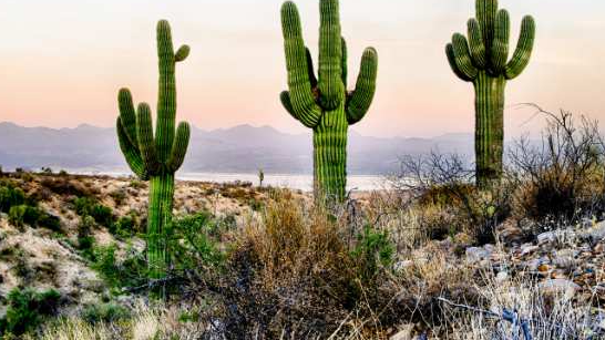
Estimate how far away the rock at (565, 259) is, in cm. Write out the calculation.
Edges: (552, 259), (577, 259)
Actual size ≈ 22.4 cm
Size in the image = 577 - 552 = 25 px
Focal length ≈ 610 px
Depth = focal length * actual size / size in the image = 610 * 22.4 / 25 = 546.6 cm
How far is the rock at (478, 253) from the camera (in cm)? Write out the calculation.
Edges: (465, 254), (492, 250)
Actual size ≈ 28.1 cm
Size in the image = sqrt((492 - 465)^2 + (254 - 250)^2) = 27 px
Depth = focal length * actual size / size in the image = 610 * 28.1 / 27 = 634.9 cm
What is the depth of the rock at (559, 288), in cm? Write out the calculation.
Edges: (539, 283), (577, 291)
Actual size ≈ 29.7 cm
Size in the image = sqrt((577 - 539)^2 + (291 - 283)^2) = 39 px
Depth = focal length * actual size / size in the image = 610 * 29.7 / 39 = 464.5 cm
